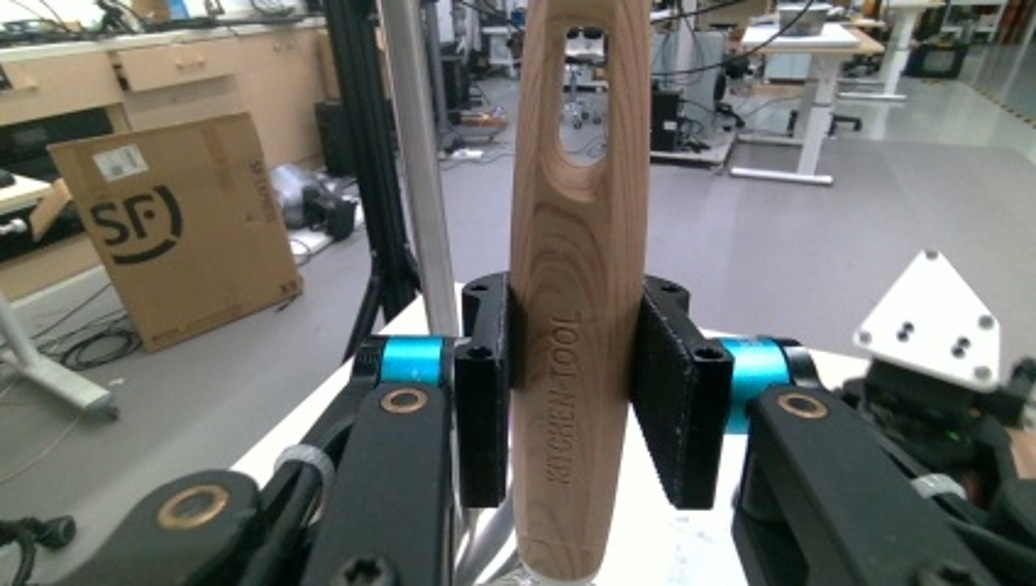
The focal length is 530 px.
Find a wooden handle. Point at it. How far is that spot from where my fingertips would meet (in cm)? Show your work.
Where the fingertips would meet: at (563, 328), depth ≈ 11.4 cm
Wooden handle: at (580, 203), depth ≈ 8.9 cm
Ahead = object depth - fingertip depth = 8.9 - 11.4 = -2.5 cm
Right of the fingertips ≈ 0.1 cm
Down from the fingertips ≈ -2.2 cm
Straight-line distance = √(ahead² + right² + down²) = √((-2.5)² + 0.1² + (-2.2)²) = 3.3 cm
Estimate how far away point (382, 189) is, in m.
1.319
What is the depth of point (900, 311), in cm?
27.0
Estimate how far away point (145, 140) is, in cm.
145.9
